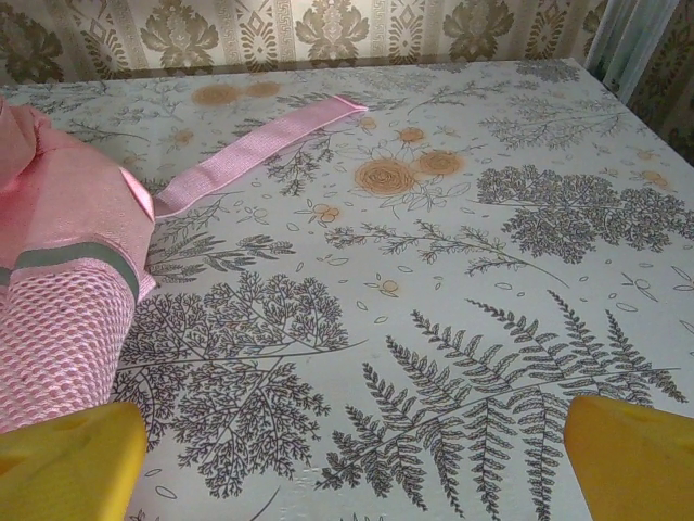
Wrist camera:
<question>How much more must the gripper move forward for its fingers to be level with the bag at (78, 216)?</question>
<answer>0.097 m</answer>
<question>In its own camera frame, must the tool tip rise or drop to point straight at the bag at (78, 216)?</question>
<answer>Up</answer>
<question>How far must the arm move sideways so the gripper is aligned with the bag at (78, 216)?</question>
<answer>Left by 0.113 m</answer>
